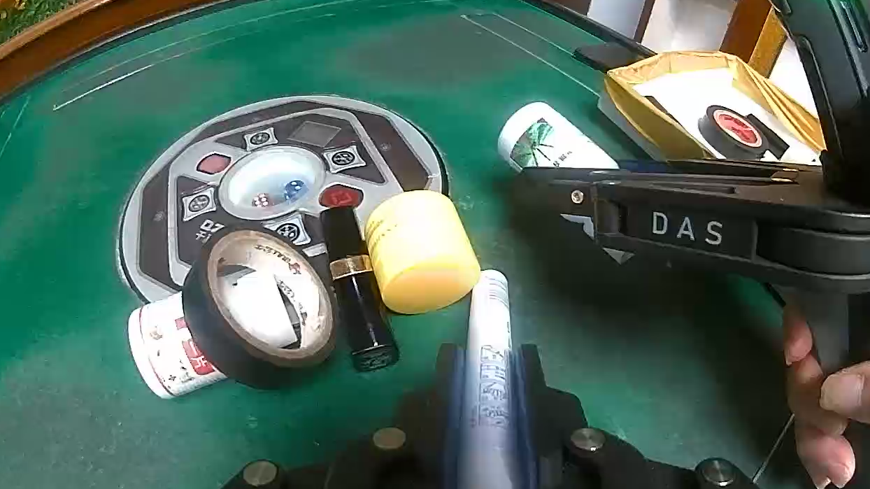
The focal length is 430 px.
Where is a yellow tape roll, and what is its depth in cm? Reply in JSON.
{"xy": [423, 251], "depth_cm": 15.0}
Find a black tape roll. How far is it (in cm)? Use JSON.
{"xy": [259, 310], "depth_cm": 12.5}
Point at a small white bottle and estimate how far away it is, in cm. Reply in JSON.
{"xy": [168, 349], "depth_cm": 10.8}
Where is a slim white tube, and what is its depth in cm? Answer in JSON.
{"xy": [489, 440], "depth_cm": 9.5}
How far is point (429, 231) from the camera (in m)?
0.15
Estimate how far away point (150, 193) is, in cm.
19.0
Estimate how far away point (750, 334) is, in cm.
18.8
